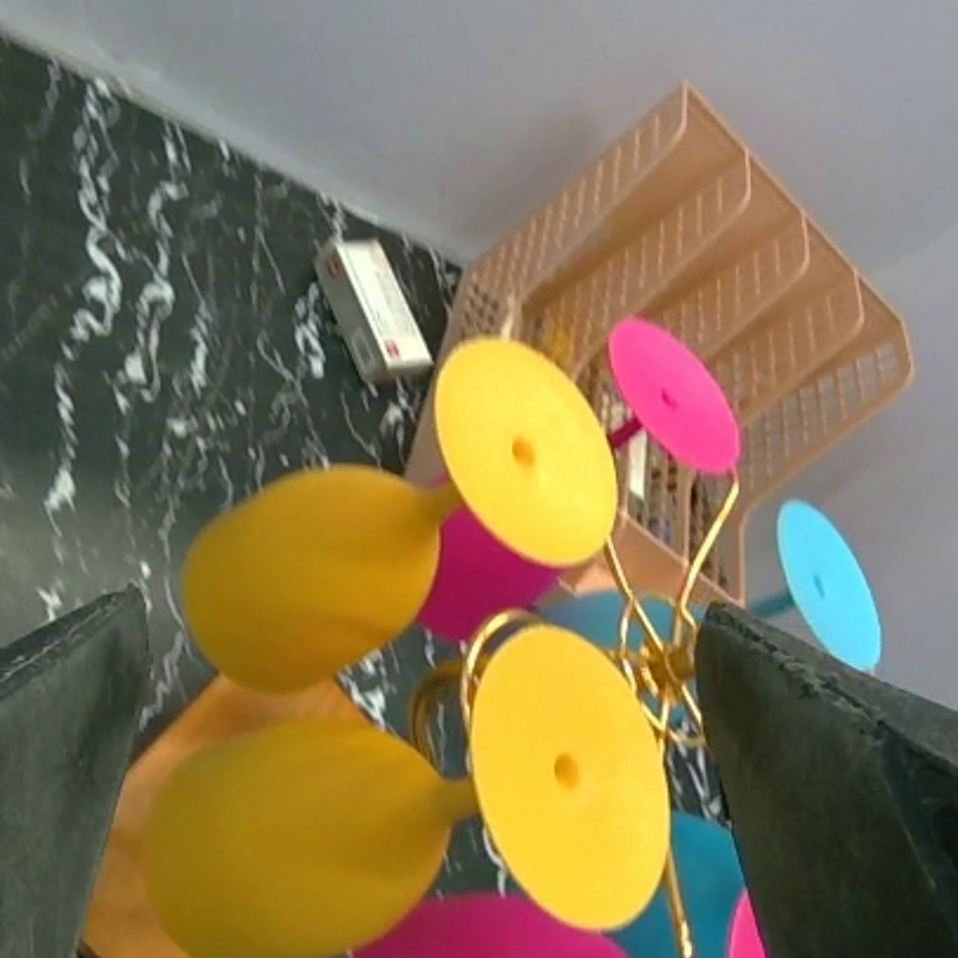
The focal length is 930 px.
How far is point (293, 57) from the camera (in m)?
0.738
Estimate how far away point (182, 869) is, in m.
0.296
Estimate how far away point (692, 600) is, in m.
0.803
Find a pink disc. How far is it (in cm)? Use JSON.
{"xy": [668, 388], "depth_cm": 38.5}
